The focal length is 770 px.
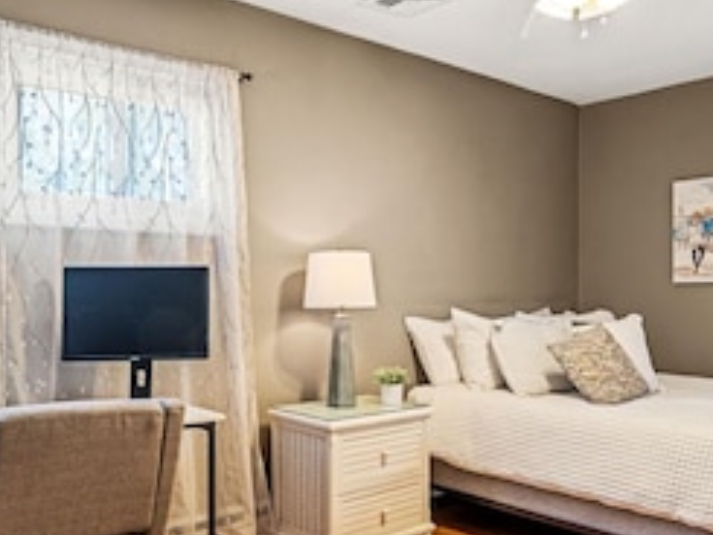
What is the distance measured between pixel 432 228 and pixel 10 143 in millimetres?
2336

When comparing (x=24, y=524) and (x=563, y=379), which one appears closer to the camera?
(x=24, y=524)

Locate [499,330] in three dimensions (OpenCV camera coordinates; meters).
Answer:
(0.75, 0.34, 4.02)

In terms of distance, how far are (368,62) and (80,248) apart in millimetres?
1889

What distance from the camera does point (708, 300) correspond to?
4.67 meters

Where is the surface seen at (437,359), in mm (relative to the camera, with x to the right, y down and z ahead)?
(438, 499, 4085)

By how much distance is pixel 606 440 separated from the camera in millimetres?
3129

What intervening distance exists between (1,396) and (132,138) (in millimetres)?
1114

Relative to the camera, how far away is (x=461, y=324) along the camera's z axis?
4140mm

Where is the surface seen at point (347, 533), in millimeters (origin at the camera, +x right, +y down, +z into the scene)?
(-36, 1140, 3229)

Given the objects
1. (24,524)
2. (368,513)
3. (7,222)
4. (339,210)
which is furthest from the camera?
(339,210)

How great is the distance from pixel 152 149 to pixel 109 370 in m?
0.91

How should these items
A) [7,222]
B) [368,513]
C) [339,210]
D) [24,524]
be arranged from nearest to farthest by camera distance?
[24,524]
[7,222]
[368,513]
[339,210]

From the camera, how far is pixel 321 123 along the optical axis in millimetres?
3871

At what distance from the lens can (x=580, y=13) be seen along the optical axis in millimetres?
2614

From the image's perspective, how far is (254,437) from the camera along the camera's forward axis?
3.43m

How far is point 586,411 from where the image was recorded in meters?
3.30

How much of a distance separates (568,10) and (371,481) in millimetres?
2048

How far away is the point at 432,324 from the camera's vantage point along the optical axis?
13.7ft

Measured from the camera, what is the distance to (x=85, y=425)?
211 cm

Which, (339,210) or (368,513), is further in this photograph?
(339,210)

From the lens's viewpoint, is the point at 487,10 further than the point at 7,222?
Yes

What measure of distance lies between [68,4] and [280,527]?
2378 mm
